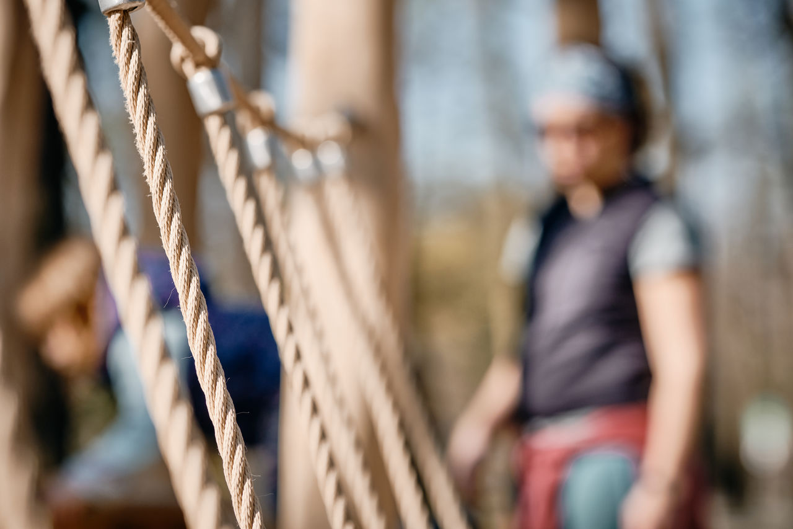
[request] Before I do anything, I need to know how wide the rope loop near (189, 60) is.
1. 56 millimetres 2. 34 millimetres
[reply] 1. 56 millimetres
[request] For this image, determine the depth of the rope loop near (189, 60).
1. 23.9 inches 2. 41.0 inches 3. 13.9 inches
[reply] 2. 41.0 inches
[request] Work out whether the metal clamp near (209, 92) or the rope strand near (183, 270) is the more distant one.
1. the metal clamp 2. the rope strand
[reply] 1. the metal clamp
